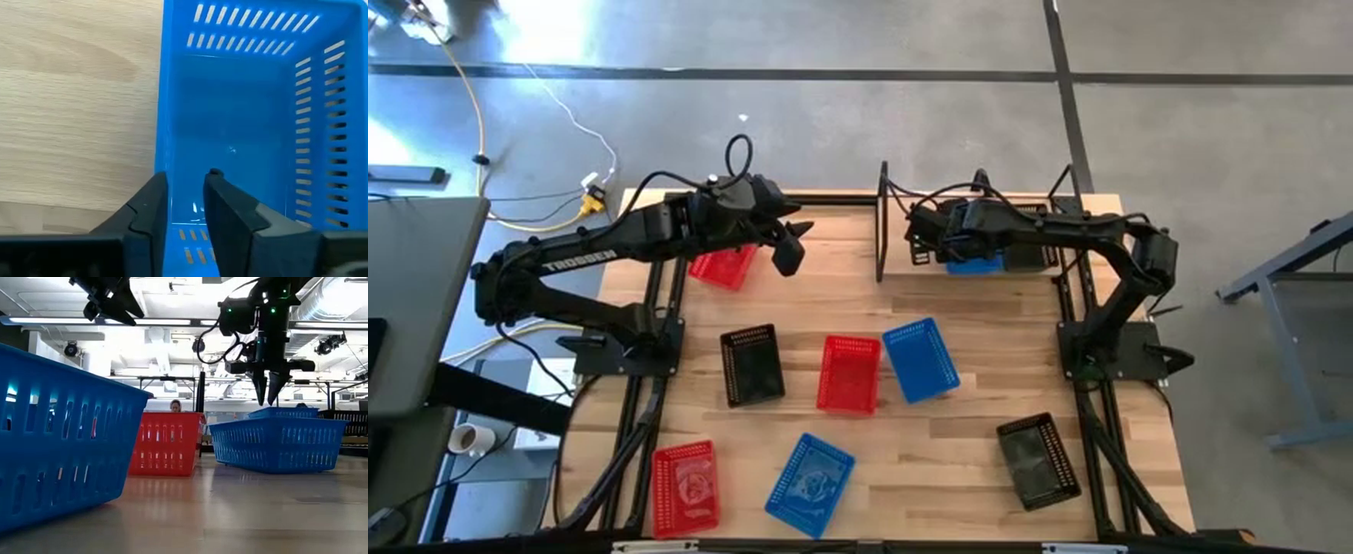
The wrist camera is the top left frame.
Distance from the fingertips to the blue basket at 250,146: 9.4 centimetres.
